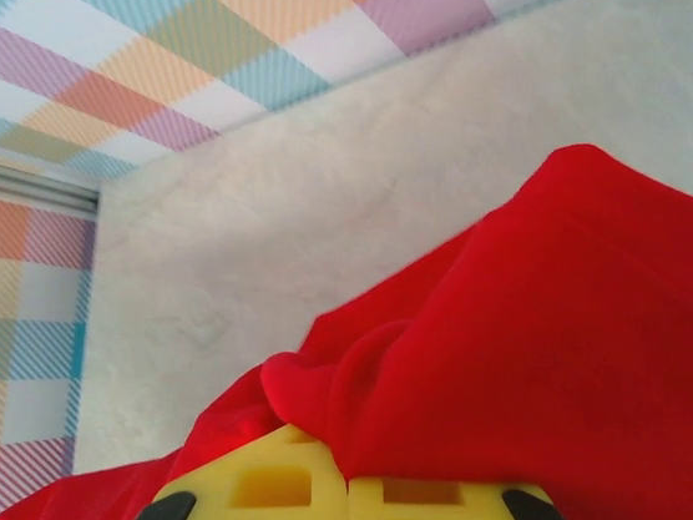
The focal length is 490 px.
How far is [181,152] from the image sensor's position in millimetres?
654

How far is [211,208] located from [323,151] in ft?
0.58

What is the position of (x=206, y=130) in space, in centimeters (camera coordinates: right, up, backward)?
(-17.6, 16.3, -60.9)

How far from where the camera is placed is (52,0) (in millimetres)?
388

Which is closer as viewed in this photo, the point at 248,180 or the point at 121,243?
the point at 248,180

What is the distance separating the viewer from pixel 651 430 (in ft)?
0.30

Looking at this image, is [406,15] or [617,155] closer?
[617,155]

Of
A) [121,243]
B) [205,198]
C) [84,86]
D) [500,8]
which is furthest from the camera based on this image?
[121,243]

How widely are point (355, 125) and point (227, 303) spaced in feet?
0.79

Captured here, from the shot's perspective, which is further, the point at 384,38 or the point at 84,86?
the point at 84,86

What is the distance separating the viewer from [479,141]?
40.6 centimetres

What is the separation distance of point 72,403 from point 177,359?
30.0cm

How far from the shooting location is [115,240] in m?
0.72

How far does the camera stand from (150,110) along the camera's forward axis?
1.836 ft

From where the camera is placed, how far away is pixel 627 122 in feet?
1.12

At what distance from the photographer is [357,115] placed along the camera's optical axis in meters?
0.49

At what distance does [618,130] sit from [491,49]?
130 mm

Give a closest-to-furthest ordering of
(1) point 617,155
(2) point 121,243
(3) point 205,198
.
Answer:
1. (1) point 617,155
2. (3) point 205,198
3. (2) point 121,243

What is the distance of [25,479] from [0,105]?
0.51 meters

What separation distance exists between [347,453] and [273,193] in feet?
1.58

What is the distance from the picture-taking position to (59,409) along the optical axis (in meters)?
0.74

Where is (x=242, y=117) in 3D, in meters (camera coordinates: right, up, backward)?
(-0.124, 0.170, -0.580)

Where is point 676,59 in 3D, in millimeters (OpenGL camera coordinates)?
(224, 136, -331)
